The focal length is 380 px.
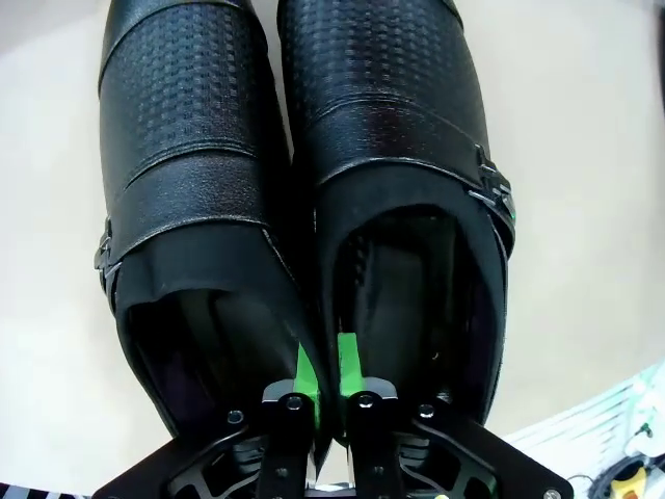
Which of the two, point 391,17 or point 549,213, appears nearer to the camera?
point 391,17

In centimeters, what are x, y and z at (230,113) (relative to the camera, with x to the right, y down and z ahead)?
(-3.3, -4.6, 11.3)

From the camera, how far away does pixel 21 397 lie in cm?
19.6

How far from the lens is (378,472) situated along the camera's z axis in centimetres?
7.5

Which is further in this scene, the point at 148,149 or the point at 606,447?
the point at 606,447

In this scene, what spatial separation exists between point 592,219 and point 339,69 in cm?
21.0

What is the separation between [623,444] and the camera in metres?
0.471

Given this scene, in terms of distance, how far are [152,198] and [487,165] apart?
0.109 metres

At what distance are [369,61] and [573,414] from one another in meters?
0.564

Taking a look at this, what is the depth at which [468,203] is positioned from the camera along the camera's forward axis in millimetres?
108

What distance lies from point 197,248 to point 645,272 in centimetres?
33.8

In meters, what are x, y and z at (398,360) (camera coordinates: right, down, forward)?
(0.027, 0.042, 0.145)

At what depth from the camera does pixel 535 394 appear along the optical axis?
249mm

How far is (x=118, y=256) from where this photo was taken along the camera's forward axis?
10.0 cm

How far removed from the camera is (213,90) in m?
0.114

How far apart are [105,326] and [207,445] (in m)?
0.146

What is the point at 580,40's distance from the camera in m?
0.188

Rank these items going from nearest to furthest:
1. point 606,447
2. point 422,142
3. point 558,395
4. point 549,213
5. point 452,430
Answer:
1. point 452,430
2. point 422,142
3. point 549,213
4. point 558,395
5. point 606,447

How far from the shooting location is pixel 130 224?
0.333 feet

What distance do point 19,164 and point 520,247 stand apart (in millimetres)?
310

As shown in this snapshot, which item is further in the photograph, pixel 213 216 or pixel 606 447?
pixel 606 447

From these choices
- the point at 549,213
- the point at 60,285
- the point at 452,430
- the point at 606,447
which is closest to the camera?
the point at 452,430

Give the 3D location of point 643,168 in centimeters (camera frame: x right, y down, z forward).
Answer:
(24.6, -6.8, 21.8)
